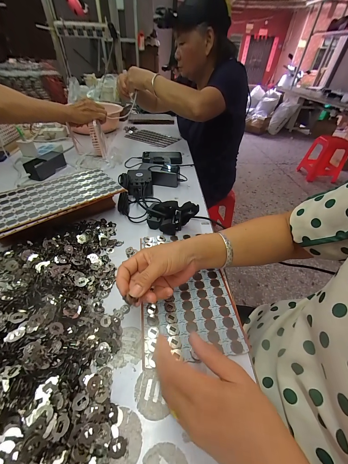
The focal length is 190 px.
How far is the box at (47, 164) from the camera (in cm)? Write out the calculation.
Endpoints: (26, 173), (63, 155)
Actual size ~ 14.5 cm
Size in the image = sqrt((63 - 26)**2 + (173 - 155)**2) = 41 px
Distance from the camera = focal length * actual size / size in the image = 190 * 14.5 / 41 = 67.2 cm
